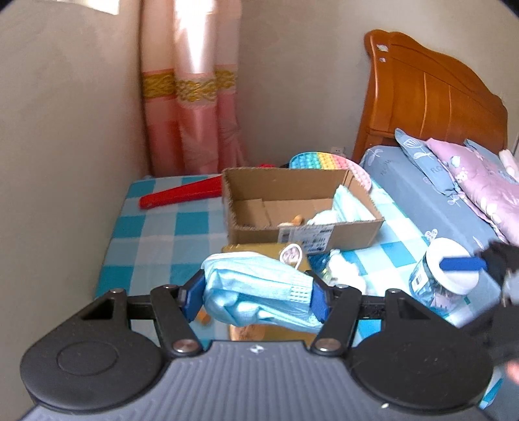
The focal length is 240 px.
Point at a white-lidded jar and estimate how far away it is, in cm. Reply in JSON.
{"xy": [444, 275], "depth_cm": 24.0}
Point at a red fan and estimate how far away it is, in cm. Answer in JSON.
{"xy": [181, 196], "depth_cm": 42.6}
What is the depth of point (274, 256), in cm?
26.3
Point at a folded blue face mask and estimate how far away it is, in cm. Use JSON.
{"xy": [259, 291], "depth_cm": 12.4}
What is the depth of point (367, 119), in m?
1.03
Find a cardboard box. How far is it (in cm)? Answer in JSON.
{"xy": [301, 207], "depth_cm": 43.2}
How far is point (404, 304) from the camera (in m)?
0.08
